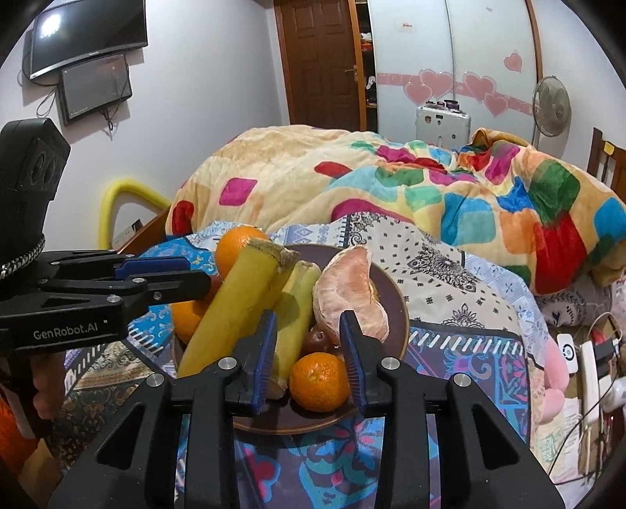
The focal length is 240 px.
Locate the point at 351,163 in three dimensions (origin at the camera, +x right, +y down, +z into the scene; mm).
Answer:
(122, -253, 598)

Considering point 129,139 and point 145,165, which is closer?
point 129,139

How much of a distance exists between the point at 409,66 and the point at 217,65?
144.9cm

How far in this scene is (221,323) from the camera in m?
0.126

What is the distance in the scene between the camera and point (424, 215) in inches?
15.35

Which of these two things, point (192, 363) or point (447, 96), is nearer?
point (192, 363)

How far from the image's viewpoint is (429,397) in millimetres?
61

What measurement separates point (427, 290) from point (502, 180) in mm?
584

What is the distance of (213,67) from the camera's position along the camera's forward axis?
1299 mm

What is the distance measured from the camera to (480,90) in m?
1.084

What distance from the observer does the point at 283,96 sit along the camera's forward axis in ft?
7.267

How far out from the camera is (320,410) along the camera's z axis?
4.69 inches

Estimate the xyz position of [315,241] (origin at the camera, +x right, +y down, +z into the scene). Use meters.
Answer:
(0.016, -0.029, 0.385)

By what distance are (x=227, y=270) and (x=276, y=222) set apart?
0.278 metres

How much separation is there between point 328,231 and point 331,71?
7.805 ft

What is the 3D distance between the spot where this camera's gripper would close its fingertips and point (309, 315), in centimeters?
4.3

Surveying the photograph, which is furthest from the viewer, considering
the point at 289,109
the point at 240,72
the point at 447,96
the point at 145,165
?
the point at 289,109

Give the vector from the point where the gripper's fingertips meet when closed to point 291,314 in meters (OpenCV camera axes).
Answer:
(-0.011, 0.001, 0.033)

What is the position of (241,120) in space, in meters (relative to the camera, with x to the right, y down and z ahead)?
(-0.559, -1.199, 1.795)

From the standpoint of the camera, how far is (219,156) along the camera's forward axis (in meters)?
0.658

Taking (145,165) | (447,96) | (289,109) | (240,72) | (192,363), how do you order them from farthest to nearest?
(289,109) > (240,72) > (447,96) > (145,165) > (192,363)

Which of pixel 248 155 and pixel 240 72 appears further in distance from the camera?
pixel 240 72

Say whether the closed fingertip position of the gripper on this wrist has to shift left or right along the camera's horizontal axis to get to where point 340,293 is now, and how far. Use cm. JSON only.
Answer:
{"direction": "right", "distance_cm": 2.3}

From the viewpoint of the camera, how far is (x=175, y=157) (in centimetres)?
127.5

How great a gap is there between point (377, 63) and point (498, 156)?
1396mm

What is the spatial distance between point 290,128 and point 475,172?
2.302ft

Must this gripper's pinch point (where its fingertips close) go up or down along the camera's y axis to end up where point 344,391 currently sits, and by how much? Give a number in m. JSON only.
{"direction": "down", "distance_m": 0.036}
